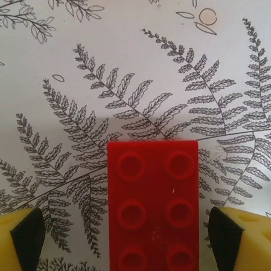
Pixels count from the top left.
Q1. Distance of the point at (134,78) relative to the red lego located at (152,208)?
A1. I get 0.052 m.

Q2. does the camera sit more than 0.2 m from the red lego located at (152,208)
Reply YES or NO.
A2. NO.

Q3. How far away does the point at (138,153) sit from the point where this was shot?
A3. It's roughly 0.080 m from the lens.

Q4. Nearer to camera: the point at (164,259), or the point at (265,211)?
A4. The point at (164,259) is closer.

Q5. Distance between the point at (265,211) and the point at (138,153) please
A5. My estimate is 0.067 m.

